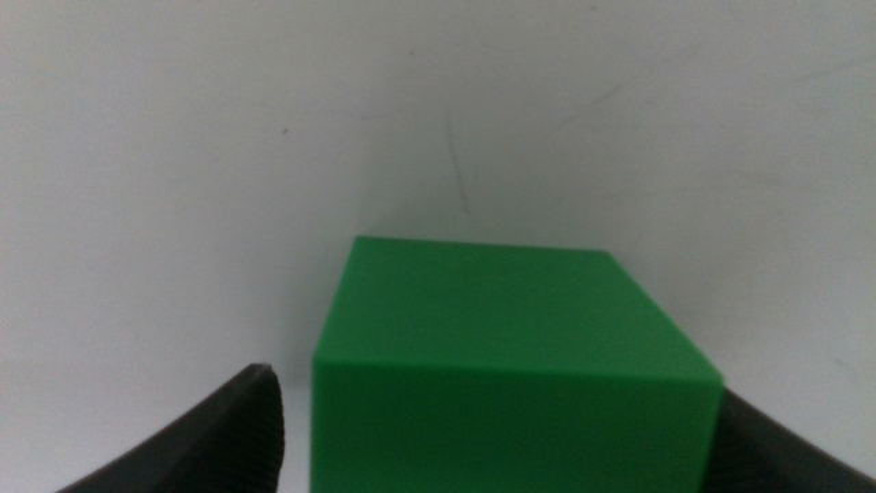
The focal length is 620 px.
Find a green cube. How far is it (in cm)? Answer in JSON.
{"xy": [513, 369], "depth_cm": 8.3}
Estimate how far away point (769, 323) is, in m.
0.133
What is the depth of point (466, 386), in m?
0.083
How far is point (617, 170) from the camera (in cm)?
12.2
